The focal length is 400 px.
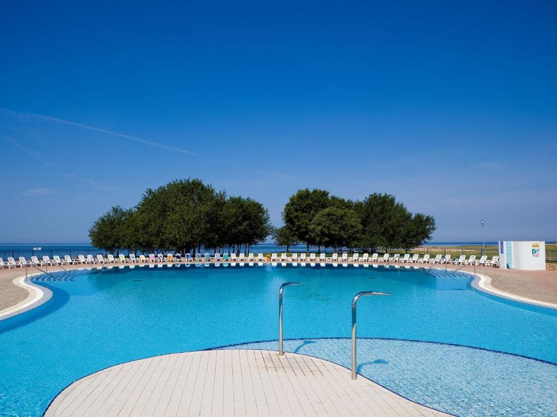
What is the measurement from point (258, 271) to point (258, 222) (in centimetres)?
1724

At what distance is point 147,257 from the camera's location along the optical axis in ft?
113

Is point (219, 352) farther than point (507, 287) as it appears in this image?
No

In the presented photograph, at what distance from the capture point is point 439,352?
26.2ft

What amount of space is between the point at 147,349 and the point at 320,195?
1422 inches

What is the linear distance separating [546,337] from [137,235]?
32.1 m

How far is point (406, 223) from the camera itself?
147 ft

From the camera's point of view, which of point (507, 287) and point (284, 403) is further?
point (507, 287)

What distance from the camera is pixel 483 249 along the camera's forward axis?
28.9 m

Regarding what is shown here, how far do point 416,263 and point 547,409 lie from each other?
24.0 m

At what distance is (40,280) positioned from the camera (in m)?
18.8

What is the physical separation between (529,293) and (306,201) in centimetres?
2980

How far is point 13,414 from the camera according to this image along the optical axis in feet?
17.7

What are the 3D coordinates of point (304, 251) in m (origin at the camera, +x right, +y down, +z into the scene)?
(3.47, 5.83, 55.03)

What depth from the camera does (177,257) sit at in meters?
35.1

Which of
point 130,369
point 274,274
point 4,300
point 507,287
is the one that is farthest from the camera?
point 274,274

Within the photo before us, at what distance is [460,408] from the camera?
537cm

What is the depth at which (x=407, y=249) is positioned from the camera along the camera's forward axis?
46683mm

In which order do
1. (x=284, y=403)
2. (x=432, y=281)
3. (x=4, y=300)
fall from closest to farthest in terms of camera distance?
1. (x=284, y=403)
2. (x=4, y=300)
3. (x=432, y=281)

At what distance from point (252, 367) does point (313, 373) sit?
974mm

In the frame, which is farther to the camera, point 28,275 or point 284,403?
point 28,275

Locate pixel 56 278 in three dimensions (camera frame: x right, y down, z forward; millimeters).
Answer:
(-11468, 3606, 20623)

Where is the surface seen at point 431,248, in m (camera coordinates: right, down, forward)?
(26.19, 6.92, 69.66)
